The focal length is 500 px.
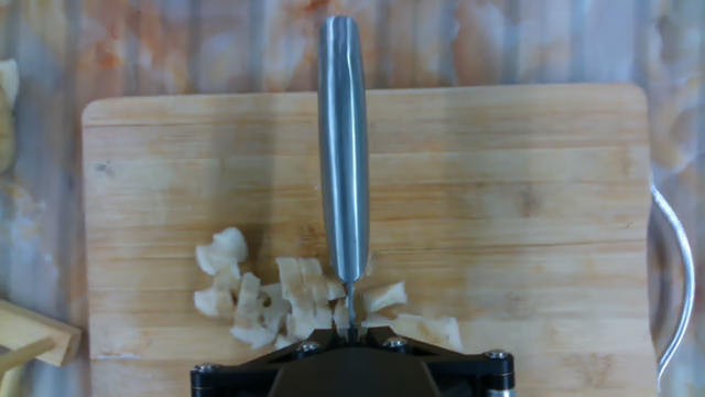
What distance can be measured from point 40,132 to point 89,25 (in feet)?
0.251

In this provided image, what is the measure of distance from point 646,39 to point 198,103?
0.279 metres

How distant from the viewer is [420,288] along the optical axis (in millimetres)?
296

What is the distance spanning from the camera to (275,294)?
290 millimetres

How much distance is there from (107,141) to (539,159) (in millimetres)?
260

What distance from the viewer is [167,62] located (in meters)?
0.322

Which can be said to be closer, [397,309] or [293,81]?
[397,309]

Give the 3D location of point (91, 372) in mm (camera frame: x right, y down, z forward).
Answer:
(-162, 102, 305)

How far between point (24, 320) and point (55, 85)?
0.150m

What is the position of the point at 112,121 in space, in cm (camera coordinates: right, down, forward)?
(-14.9, -5.1, 30.4)

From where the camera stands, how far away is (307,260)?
11.45 inches

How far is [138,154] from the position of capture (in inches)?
11.96

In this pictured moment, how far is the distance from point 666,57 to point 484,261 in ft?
0.565

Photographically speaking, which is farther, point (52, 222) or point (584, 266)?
point (52, 222)

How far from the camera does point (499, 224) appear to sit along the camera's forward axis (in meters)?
0.295

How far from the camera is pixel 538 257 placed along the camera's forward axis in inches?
11.59

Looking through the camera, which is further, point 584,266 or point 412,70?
point 412,70

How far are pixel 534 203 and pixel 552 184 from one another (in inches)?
0.59

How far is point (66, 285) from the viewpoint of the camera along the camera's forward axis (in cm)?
32.3

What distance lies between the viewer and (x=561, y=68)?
1.023ft

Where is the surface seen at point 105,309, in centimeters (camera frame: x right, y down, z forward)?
(-15.3, 6.3, 30.4)
